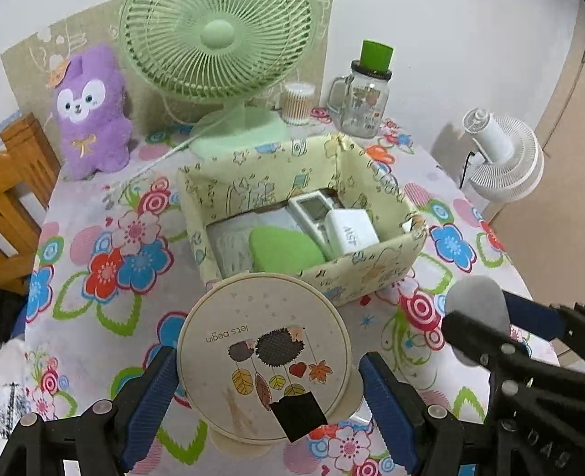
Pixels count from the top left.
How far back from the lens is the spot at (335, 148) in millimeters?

312

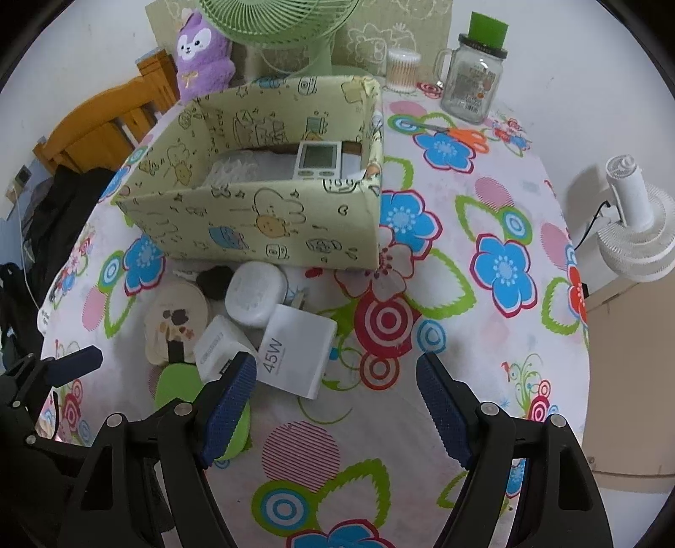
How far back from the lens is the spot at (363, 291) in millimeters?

206

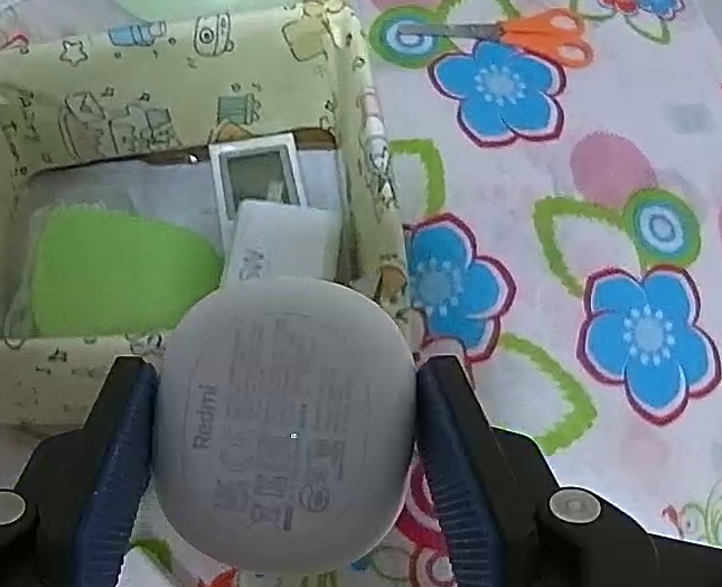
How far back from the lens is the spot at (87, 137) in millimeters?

320

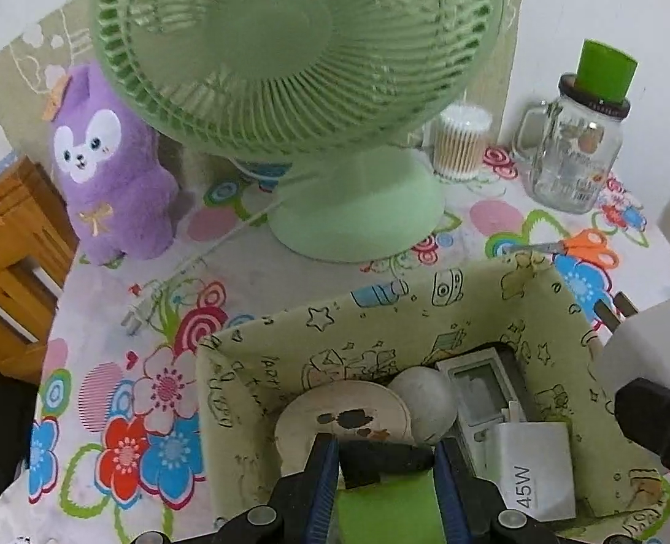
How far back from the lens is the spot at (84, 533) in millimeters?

195

